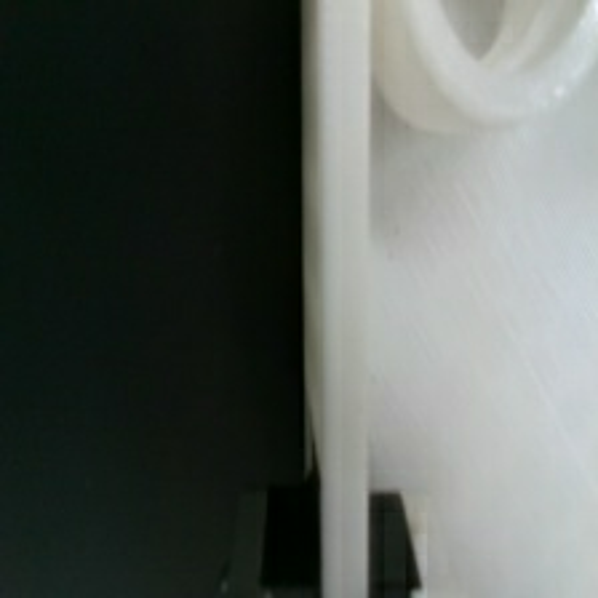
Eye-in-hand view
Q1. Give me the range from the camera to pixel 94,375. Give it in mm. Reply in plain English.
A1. About 113 mm from the camera.

